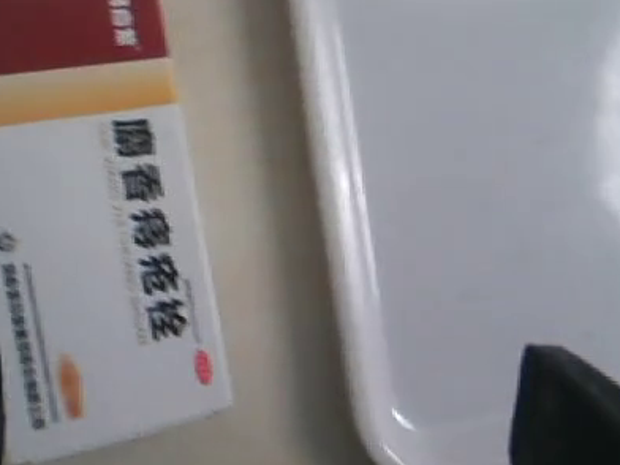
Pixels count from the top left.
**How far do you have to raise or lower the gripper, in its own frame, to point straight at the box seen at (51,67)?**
In the gripper's frame, the vertical correction needed to align with the box seen at (51,67) is 32 mm up.

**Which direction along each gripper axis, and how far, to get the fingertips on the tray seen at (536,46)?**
Move the gripper 94 mm right, 23 mm up and 170 mm forward.

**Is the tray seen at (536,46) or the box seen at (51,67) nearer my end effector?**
The box is nearest.

